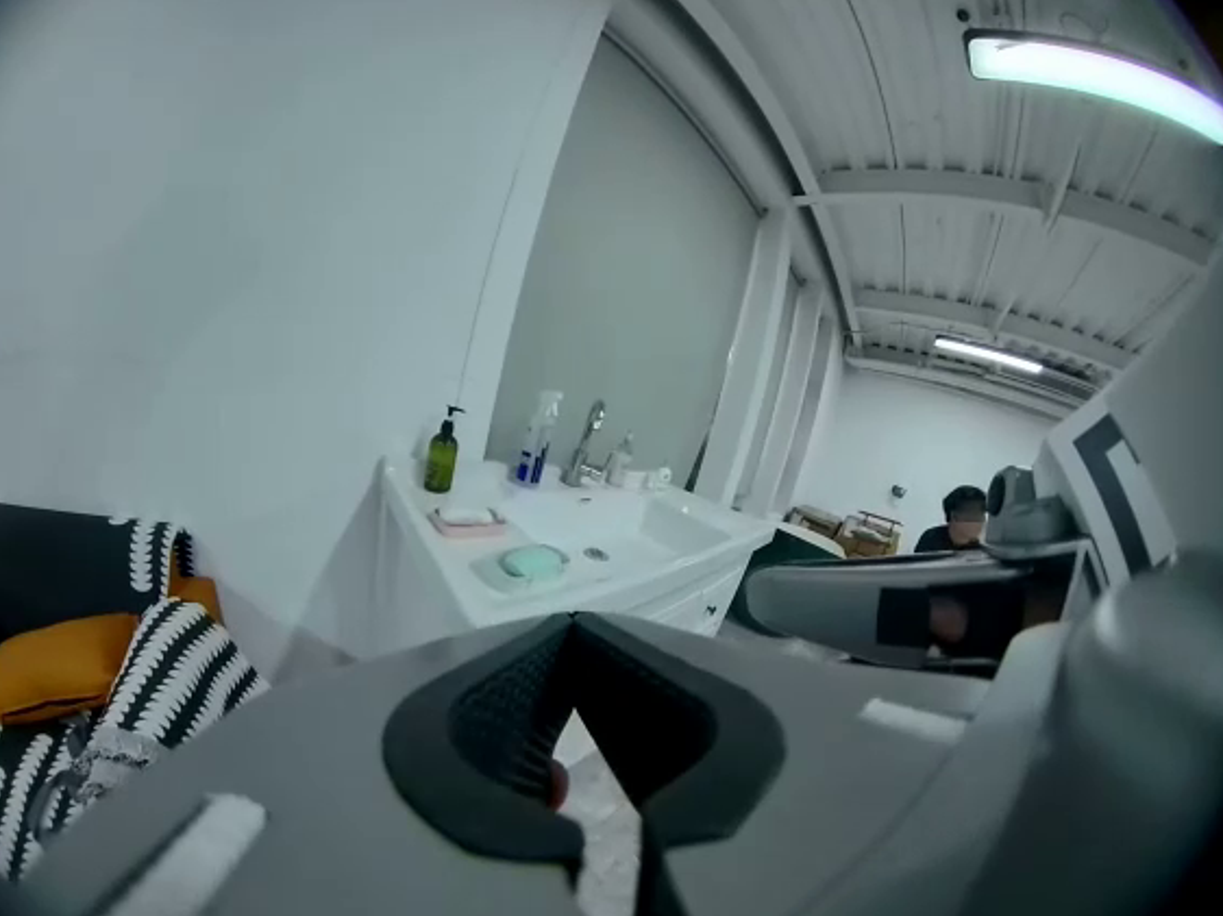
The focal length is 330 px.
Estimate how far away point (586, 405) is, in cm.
123.9
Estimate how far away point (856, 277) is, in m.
2.528
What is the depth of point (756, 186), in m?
1.565
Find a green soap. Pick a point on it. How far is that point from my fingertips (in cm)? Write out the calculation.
Where the fingertips would meet: pixel (599, 608), depth ≈ 11.0 cm
Green soap: pixel (534, 562), depth ≈ 45.0 cm
Forward = object depth − fingertip depth = 45.0 − 11.0 = 34.0 cm
Right of the fingertips ≈ -6.8 cm
Down from the fingertips ≈ 9.5 cm
Total distance = √(forward² + right² + down²) = √(34.0² + (-6.8)² + 9.5²) = 36.0 cm
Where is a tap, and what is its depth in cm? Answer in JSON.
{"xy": [577, 468], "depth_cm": 92.3}
